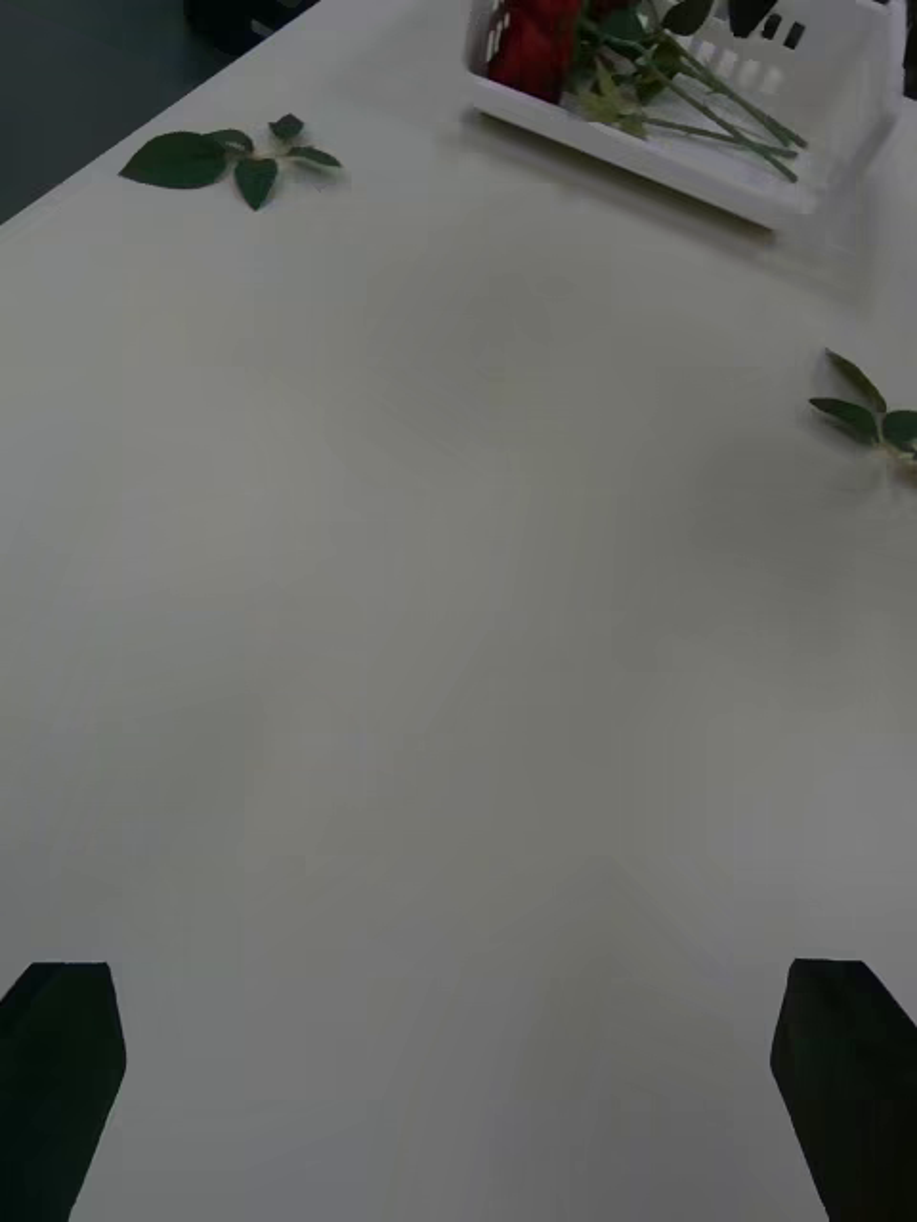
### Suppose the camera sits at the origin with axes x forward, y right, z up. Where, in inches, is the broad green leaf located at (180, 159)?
(21.6, -8.0, 13.2)

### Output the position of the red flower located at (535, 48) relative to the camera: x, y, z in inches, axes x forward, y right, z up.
(25.4, 2.8, 19.4)

